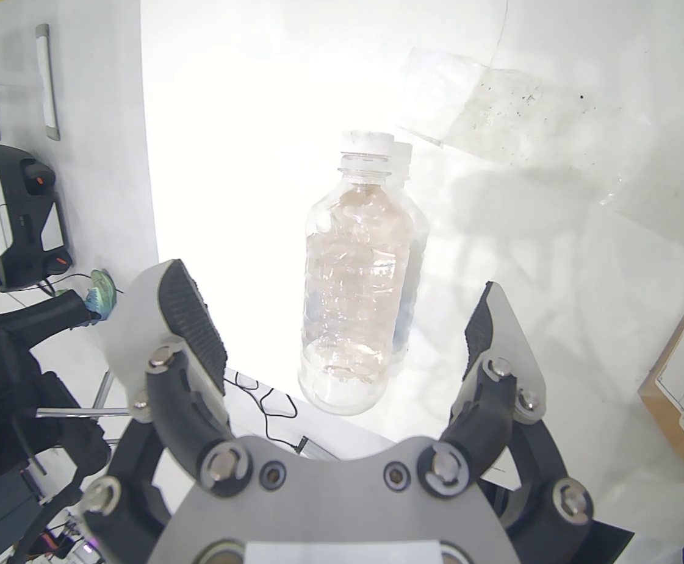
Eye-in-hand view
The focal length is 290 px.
From the lens, the surface at x=56, y=290 is about 164 cm away.
Along the camera's viewing axis, the surface at x=68, y=489 is 109 cm out.
Taking depth into account, the surface at x=53, y=307 and the surface at x=56, y=290 are 54 cm apart.
